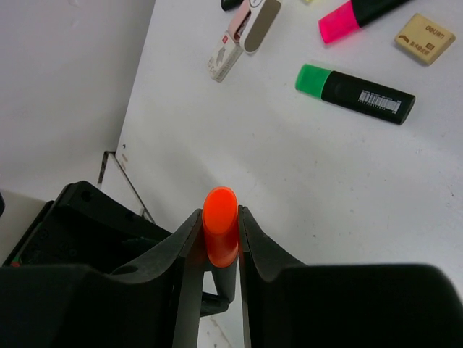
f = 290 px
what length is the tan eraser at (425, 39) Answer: ~3.3 centimeters
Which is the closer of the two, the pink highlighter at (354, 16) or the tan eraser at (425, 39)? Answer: the tan eraser
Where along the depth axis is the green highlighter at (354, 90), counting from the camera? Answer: ~24.1 centimeters
